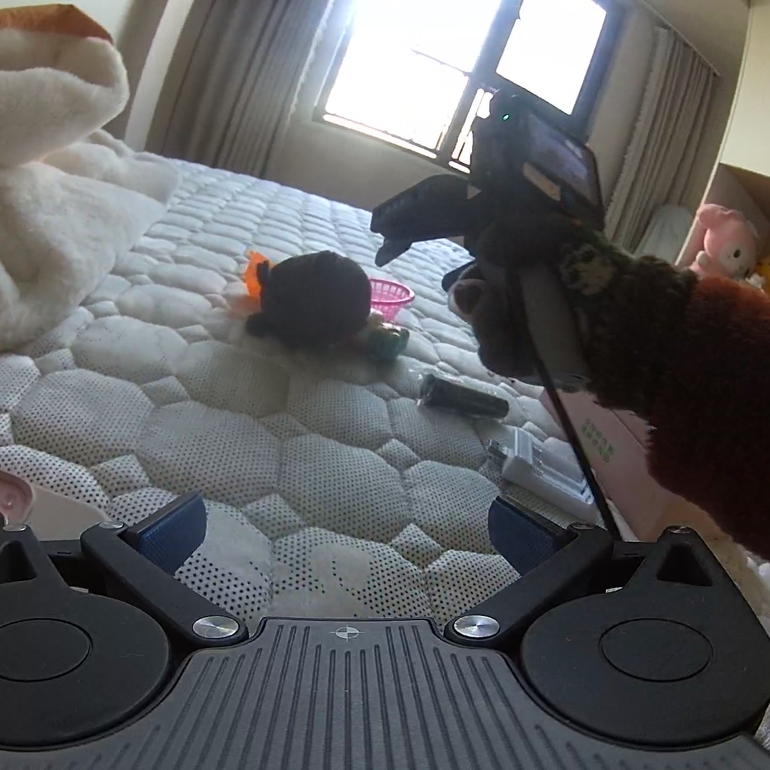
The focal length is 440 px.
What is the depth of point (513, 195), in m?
0.205
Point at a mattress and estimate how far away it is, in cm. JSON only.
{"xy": [349, 498], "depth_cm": 21.7}
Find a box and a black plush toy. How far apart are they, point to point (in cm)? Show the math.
Box: at (615, 439), depth ≈ 31.3 cm
Black plush toy: at (315, 298), depth ≈ 30.8 cm
Offset across the image ≈ 26.4 cm
Depth offset = 31.3 - 30.8 = 0.5 cm
Straight-line distance = √(offset across the image² + depth offset²) = √(26.4² + 0.5²) = 26.4 cm
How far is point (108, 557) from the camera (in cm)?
7.4
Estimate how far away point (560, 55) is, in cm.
166.4
